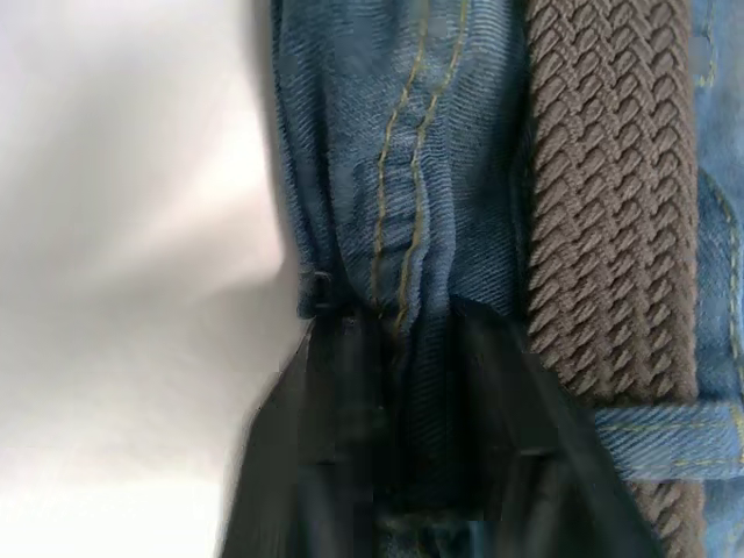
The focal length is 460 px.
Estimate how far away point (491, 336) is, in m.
0.07
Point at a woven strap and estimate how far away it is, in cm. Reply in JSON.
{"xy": [616, 204], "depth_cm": 8.3}
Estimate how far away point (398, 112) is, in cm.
8.5
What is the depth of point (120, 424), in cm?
9.9
